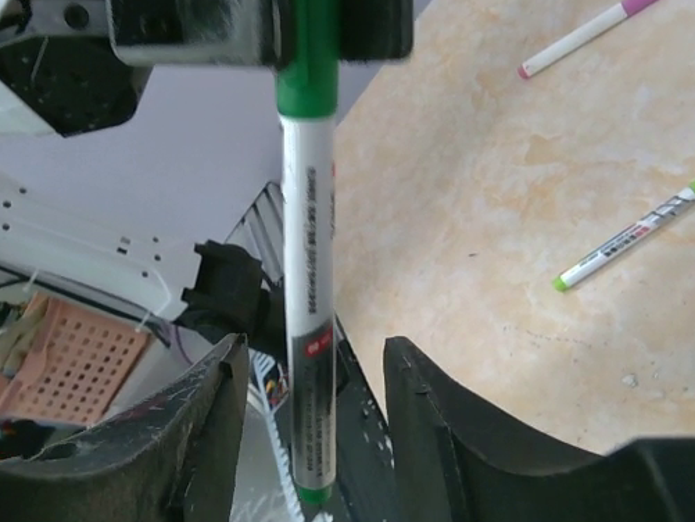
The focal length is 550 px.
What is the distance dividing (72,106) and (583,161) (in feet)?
1.12

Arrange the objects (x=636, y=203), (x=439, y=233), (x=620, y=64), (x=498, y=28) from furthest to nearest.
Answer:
1. (x=498, y=28)
2. (x=439, y=233)
3. (x=620, y=64)
4. (x=636, y=203)

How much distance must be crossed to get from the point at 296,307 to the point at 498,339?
31.3 cm

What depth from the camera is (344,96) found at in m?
0.75

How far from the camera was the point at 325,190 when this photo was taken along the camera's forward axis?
0.10m

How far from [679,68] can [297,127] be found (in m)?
0.39

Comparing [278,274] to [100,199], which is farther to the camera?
[100,199]

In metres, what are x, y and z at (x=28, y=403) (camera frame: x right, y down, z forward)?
(-0.522, 0.233, 0.864)

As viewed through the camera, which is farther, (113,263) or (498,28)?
(498,28)

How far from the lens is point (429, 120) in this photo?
577 millimetres

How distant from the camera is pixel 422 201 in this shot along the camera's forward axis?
0.53 m

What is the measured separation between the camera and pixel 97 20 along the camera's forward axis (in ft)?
0.47

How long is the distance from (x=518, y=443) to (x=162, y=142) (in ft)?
2.44

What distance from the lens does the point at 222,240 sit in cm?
86.0

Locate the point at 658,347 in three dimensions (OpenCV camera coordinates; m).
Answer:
(0.179, 0.050, 0.315)

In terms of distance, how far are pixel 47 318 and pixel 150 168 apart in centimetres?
29.2

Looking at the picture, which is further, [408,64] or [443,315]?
[408,64]

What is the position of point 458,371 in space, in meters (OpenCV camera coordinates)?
(0.084, 0.084, 0.416)

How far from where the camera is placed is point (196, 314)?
1.572 feet

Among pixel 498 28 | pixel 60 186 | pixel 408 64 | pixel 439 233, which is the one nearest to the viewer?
pixel 439 233

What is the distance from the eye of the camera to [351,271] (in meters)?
0.57

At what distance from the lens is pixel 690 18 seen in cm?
38.8

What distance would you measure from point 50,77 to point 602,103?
37.3 centimetres
